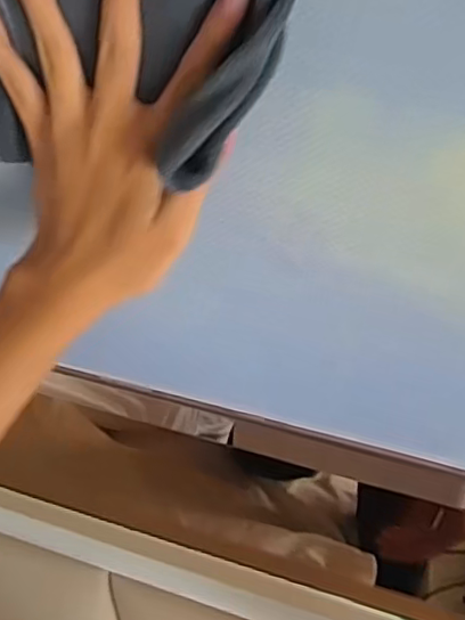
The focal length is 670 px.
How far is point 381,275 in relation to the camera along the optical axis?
1.122ft

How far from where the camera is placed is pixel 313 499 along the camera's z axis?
121.2 cm

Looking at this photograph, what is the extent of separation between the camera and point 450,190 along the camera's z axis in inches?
11.72

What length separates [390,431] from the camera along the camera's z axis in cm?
42.8

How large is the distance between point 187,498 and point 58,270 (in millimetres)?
798

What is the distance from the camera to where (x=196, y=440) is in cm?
119.3

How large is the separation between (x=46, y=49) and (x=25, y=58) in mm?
18

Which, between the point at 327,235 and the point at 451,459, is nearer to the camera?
the point at 327,235

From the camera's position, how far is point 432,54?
0.271 meters

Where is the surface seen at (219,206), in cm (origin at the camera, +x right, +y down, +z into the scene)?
(-0.7, -5.3, 33.8)

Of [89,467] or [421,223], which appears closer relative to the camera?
[421,223]

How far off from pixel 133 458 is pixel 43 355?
2.637ft

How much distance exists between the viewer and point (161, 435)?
117.8 cm

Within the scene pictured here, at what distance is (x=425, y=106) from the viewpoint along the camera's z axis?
0.281m

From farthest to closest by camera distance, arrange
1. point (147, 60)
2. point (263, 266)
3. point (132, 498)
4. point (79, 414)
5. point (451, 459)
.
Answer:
point (79, 414), point (132, 498), point (451, 459), point (263, 266), point (147, 60)

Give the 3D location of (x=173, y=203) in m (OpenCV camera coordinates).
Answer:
(-0.027, -0.049, 0.301)

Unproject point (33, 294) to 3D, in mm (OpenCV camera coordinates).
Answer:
(-98, -8, 322)

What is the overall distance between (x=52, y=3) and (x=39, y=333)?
15.3 centimetres

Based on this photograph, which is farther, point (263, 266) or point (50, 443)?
point (50, 443)

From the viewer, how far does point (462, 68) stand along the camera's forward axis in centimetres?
26.7

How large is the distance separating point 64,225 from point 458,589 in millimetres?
954

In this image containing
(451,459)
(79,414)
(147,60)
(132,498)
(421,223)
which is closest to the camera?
(147,60)

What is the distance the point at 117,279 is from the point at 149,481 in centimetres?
79.7
